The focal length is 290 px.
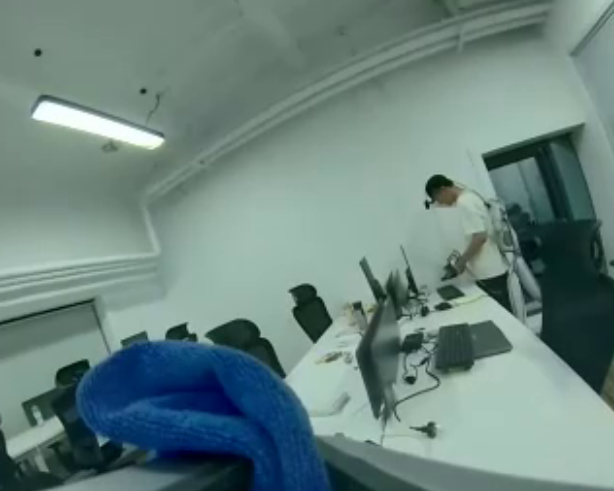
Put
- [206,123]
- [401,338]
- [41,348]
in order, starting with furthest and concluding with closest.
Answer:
[206,123] → [41,348] → [401,338]

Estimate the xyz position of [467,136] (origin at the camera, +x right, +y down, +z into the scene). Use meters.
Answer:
(1.586, -1.114, 2.745)

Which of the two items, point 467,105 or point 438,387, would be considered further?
point 467,105

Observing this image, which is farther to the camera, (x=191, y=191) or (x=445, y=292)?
(x=191, y=191)

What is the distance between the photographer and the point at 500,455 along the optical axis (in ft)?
1.676

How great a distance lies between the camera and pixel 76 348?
103.99 inches

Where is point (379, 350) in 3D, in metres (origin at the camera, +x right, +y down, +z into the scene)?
(0.247, 0.343, 0.920)

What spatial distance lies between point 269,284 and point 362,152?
5.755ft

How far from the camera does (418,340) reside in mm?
1414

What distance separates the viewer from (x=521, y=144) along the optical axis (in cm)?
261.1

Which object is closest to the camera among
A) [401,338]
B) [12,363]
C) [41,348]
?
[401,338]

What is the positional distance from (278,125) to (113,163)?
6.716 ft

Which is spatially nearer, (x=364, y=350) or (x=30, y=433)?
(x=364, y=350)

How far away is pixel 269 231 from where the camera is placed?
3311 mm

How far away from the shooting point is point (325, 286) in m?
3.126

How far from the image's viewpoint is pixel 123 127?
2072 mm

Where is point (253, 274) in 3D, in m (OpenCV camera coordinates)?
(-0.623, 0.333, 3.363)

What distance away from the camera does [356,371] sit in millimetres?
1313

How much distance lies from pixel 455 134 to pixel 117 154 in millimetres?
3676

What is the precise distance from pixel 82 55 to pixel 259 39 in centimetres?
156.4

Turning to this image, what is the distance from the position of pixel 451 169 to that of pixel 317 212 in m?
1.421

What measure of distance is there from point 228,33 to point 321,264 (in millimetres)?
2414

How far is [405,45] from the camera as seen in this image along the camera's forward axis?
245.5 centimetres
